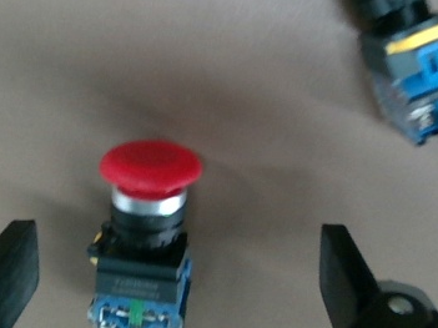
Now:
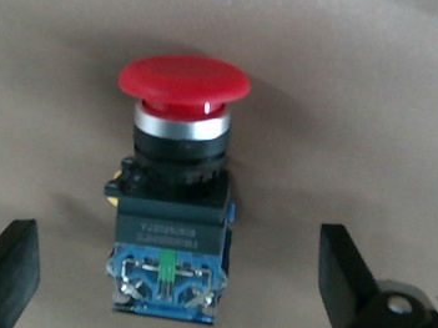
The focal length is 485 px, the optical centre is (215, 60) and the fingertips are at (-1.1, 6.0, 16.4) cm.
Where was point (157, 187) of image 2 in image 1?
[128, 250]
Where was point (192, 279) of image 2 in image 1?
[155, 323]
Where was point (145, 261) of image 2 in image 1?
[118, 308]
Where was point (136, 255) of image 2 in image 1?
[111, 303]
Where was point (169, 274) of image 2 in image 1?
[137, 319]
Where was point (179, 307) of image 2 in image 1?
out of view
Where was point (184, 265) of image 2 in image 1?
[149, 311]
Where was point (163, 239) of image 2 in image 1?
[132, 291]
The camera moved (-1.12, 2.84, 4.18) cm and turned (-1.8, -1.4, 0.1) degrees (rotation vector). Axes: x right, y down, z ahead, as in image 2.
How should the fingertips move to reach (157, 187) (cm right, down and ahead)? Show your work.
Match in image 1: (128, 250)
Lens distortion: small
With the camera's turn undone = (128, 250) rotated by (1.8, 1.4, -0.1) degrees = (141, 232)
Parallax in y = 232 - 187 = 45 px
Pixels from centre = 232 - 60 = 172 px
Depth = (focal length * move down - pixels from centre * move ahead) / parallax = (485 * 2.84 - 172 * 4.18) / 45 = (1377.4 - 718.96) / 45 = 658.44 / 45 = 14.6 cm
Right of the camera = (x - centre x) * depth / focal length = (157 - 215) * 14.6 / 485 = -1.7 cm
Down from the camera = (y - centre y) * depth / focal length = (187 - 60) * 14.6 / 485 = 3.8 cm
From the fingertips = (right, down, depth) - fingertips = (-1.7, 3.8, 14.6) - (-1.1, 6.0, 16.4) = (-0.6, -2.2, -1.8) cm
If I closed now, would that point be between the fingertips? no
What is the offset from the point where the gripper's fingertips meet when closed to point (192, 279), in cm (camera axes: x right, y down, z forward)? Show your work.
Match in image 1: (155, 323)
Lens distortion: small
With the camera's turn undone = (155, 323) rotated by (1.8, 1.4, -0.1) degrees = (168, 303)
Parallax in x = 168 - 192 = -24 px
Pixels from centre = 168 - 215 = -47 px
Depth = (focal length * move right - pixels from centre * move ahead) / parallax = (485 * (-1.12) - (-47) * 4.18) / (-24) = (-543.2 - (-196.46)) / (-24) = -346.74 / (-24) = 14.4 cm
Right of the camera = (x - centre x) * depth / focal length = (192 - 215) * 14.4 / 485 = -0.7 cm
Down from the camera = (y - centre y) * depth / focal length = (279 - 60) * 14.4 / 485 = 6.5 cm
From the fingertips = (right, down, depth) - fingertips = (-0.7, 6.5, 14.4) - (-1.1, 6.0, 16.4) = (0.4, 0.5, -2.0) cm
If I closed now, would that point be between the fingertips? yes
